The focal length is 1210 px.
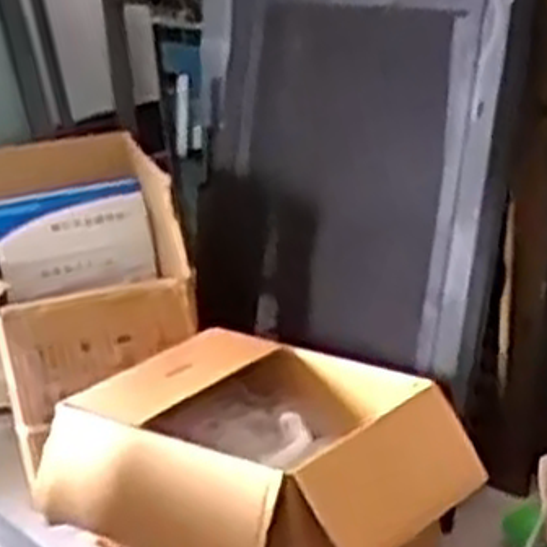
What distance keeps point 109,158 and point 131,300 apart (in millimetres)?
428

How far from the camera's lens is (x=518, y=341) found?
1763mm

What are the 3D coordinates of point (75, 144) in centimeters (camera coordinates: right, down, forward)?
(-33.8, -22.0, 212.6)

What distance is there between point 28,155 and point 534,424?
0.950 metres

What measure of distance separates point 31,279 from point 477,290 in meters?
0.805

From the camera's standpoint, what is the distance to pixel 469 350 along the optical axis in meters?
1.677

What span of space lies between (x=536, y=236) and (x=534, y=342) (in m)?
0.173

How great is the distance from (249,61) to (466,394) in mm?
692

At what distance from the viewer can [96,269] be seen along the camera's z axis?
2.131 metres

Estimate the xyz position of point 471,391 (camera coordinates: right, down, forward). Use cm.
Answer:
(28.5, 17.0, 172.7)

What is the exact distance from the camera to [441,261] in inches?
63.55

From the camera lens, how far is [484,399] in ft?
5.759

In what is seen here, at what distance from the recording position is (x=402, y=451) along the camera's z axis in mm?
1507

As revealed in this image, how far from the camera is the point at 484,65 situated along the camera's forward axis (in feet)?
5.153

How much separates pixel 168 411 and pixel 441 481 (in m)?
0.375

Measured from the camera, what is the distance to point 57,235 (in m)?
2.102

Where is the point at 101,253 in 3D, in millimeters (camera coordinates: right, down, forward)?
(-295, -34, 2120)

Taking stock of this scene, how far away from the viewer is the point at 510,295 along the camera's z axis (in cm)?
169.3
